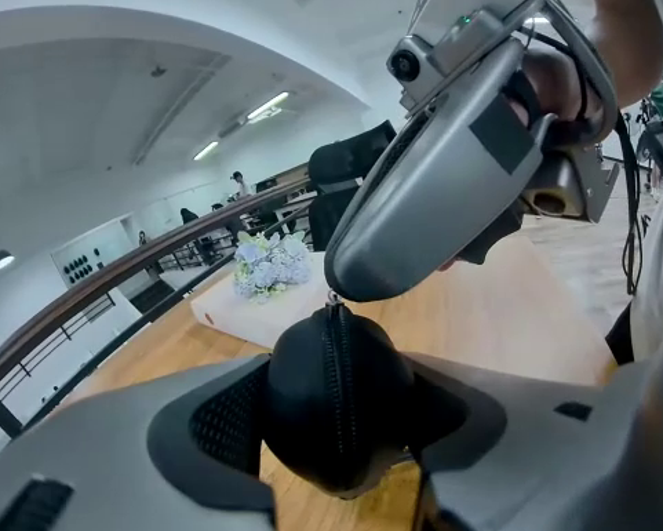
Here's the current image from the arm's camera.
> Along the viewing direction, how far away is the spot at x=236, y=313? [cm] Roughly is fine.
Roughly 34 cm.
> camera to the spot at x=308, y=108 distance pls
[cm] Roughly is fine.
Around 405 cm.
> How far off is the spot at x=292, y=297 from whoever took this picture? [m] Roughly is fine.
Roughly 0.34 m from the viewpoint.
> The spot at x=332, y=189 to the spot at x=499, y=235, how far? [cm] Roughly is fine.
Best guess: 75 cm.
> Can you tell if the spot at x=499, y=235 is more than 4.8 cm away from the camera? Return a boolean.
True
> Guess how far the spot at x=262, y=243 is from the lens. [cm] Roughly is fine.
The spot at x=262, y=243 sits about 35 cm away.
